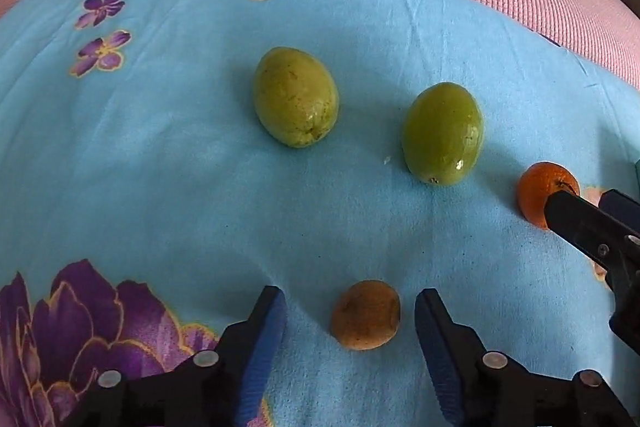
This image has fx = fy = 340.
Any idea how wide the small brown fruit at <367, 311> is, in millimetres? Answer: 24mm
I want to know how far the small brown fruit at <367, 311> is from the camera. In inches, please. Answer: 4.3in
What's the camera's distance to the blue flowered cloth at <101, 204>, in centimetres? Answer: 11.9cm
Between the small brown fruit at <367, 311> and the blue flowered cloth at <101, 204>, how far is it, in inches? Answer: 4.7in
